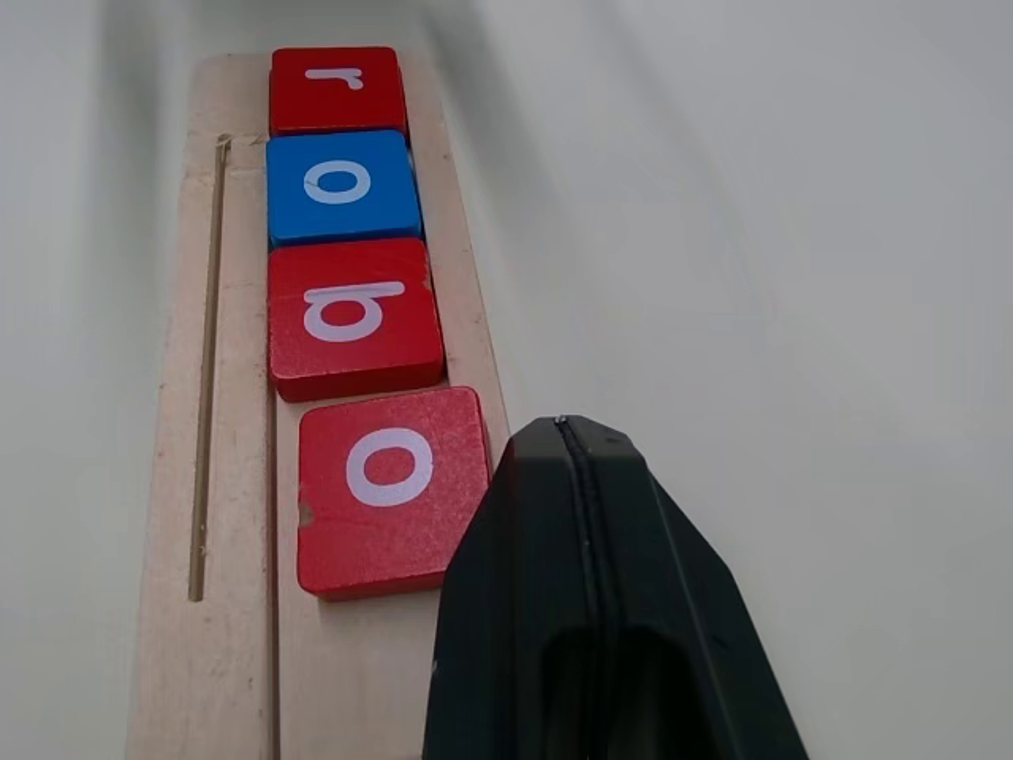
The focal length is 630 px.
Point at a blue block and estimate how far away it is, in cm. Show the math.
Location: (342, 186)
Edges: (268, 192), (411, 181)
Span in pixels = sqrt((411 - 268)^2 + (192 - 181)^2) = 143 px
Physical span: about 3.1 cm
Distance = focal length * physical span / span in pixels = 630 * 3.1 / 143 = 13.7 cm
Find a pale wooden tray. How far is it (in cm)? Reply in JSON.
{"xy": [258, 668], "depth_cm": 8.9}
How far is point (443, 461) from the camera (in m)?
0.103
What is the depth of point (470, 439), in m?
0.105
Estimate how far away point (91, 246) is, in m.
0.134
